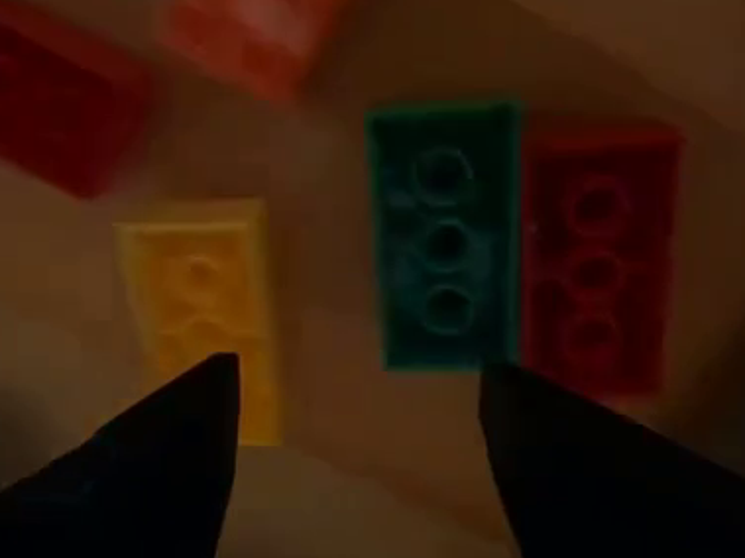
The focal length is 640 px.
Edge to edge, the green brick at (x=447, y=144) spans 3.1cm.
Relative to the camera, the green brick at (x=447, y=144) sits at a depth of 13.8cm.
